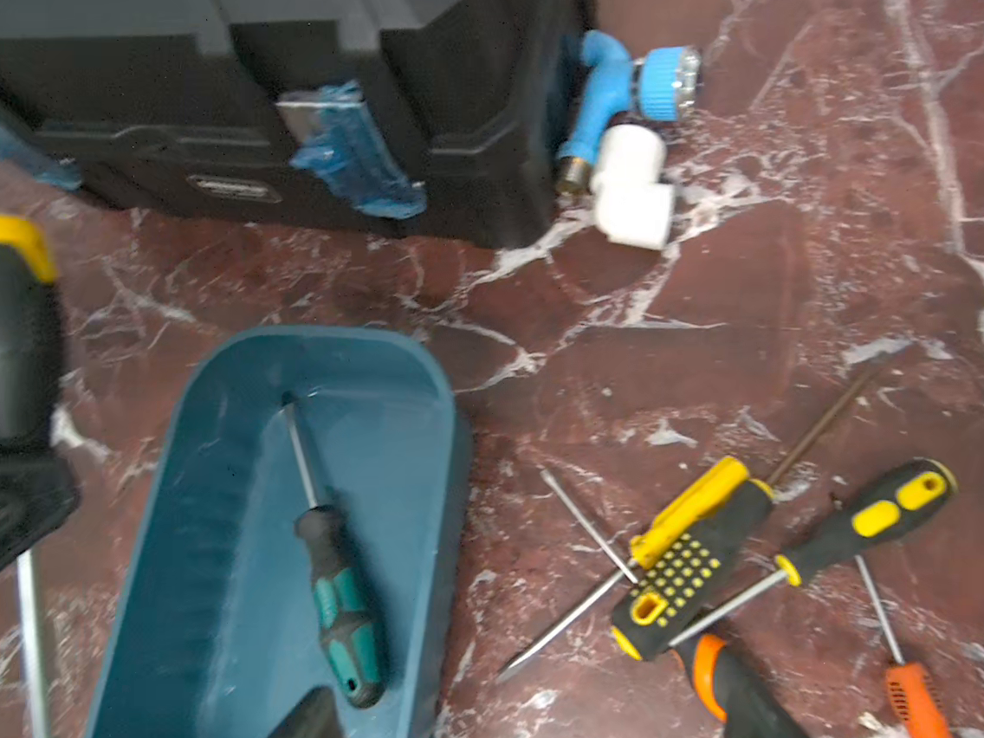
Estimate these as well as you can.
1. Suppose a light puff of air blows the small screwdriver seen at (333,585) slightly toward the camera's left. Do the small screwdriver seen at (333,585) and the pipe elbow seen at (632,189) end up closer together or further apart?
Further apart
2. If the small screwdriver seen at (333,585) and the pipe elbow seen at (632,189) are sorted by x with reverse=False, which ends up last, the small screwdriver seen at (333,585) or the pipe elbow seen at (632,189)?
The pipe elbow
